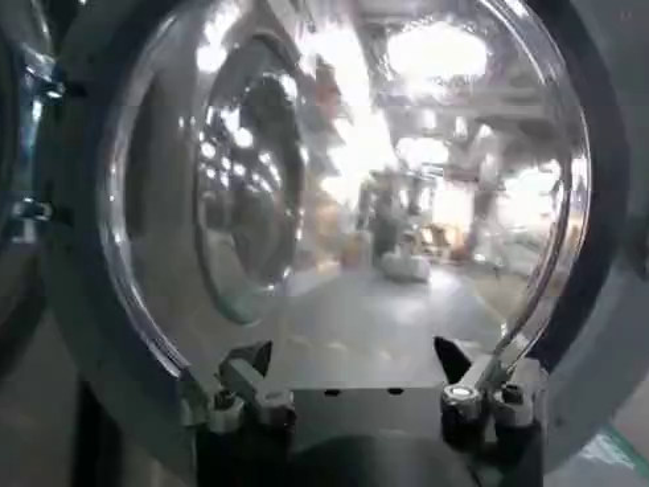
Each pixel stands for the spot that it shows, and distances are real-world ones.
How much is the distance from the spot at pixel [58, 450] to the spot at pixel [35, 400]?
3 inches.
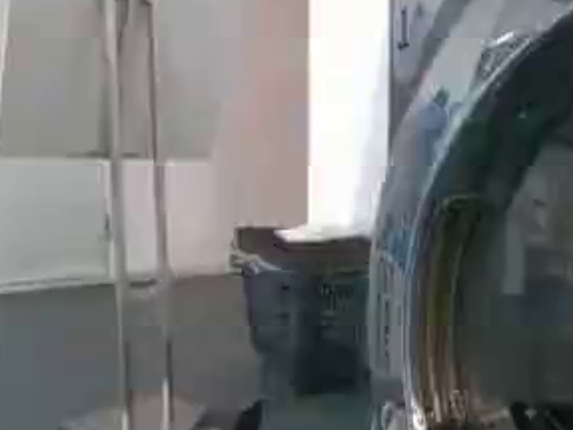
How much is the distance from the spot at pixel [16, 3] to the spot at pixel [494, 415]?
49 inches.
